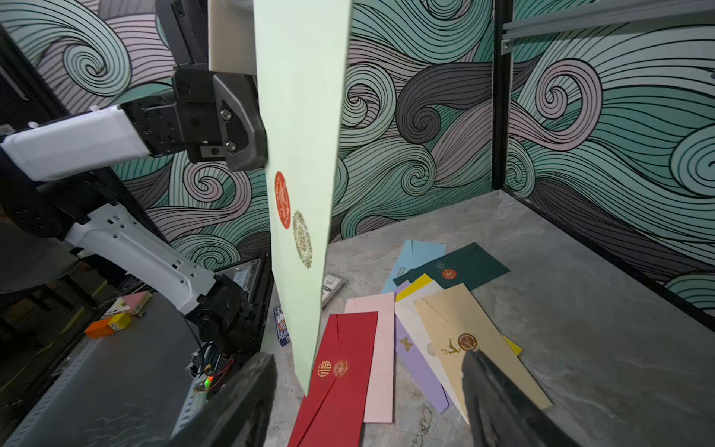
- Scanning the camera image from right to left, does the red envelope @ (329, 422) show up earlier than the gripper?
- no
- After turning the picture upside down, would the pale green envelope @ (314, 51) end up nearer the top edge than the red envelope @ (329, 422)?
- no
